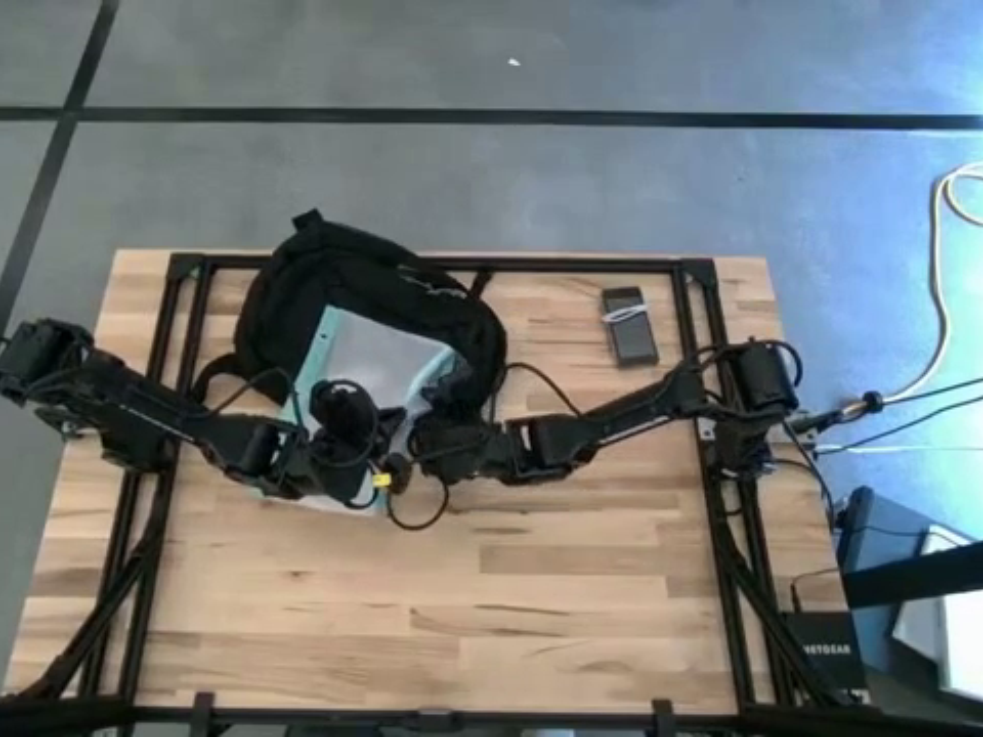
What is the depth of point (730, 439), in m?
0.913
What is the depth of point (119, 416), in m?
0.858
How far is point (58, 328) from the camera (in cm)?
70.2
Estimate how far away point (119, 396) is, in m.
0.681
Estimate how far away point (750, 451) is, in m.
0.891
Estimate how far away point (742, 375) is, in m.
0.703
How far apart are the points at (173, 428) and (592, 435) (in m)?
0.475
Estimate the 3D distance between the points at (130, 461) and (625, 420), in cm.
67.5
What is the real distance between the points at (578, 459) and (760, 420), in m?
0.206
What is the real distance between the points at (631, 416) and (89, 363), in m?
0.585
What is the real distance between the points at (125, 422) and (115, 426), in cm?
2.1
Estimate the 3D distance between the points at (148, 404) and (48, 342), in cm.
12.4
